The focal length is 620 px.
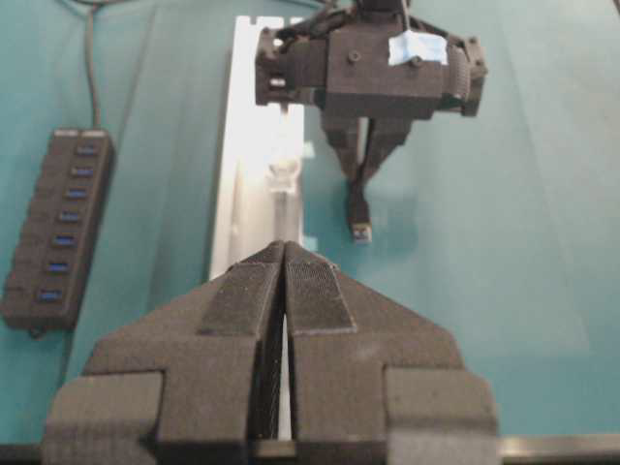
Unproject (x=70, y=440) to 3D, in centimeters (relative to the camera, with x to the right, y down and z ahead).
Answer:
(-2.7, 2.5, 7.3)

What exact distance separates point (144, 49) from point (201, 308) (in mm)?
512

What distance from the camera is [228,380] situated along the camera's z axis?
0.259 feet

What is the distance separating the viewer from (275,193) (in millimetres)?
445

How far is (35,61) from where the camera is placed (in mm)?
553

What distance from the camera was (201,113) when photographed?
20.49 inches

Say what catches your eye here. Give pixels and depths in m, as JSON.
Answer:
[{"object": "plug", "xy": [360, 226], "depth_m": 0.445}]

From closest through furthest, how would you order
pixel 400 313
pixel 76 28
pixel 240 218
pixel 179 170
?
pixel 400 313
pixel 240 218
pixel 179 170
pixel 76 28

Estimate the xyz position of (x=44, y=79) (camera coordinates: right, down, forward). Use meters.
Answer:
(-0.223, -0.131, 0.540)

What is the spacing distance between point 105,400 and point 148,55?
1.732 ft

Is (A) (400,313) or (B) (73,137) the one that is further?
(B) (73,137)

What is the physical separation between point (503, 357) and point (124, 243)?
0.272 meters

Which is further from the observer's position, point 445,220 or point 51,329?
point 445,220

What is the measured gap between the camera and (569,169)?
49.9cm

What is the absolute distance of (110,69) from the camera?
0.549 metres

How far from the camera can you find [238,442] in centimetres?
7.2

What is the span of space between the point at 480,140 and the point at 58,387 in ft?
1.217

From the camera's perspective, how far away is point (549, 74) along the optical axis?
0.567m
